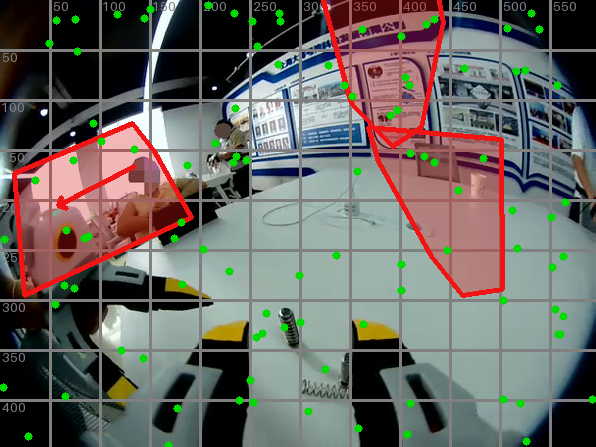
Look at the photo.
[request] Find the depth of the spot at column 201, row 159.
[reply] Around 401.6 cm.
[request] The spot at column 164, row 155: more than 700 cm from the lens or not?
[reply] No.
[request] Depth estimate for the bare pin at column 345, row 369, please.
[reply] Around 12.2 cm.
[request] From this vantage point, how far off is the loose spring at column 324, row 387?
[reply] Around 14.2 cm.
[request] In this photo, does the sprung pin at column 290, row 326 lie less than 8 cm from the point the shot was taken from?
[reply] No.
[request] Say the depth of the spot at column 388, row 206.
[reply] Around 53.2 cm.
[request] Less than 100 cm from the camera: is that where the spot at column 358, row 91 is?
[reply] No.
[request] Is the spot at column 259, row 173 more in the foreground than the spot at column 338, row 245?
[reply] No.
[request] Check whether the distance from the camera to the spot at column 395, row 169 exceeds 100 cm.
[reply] Yes.
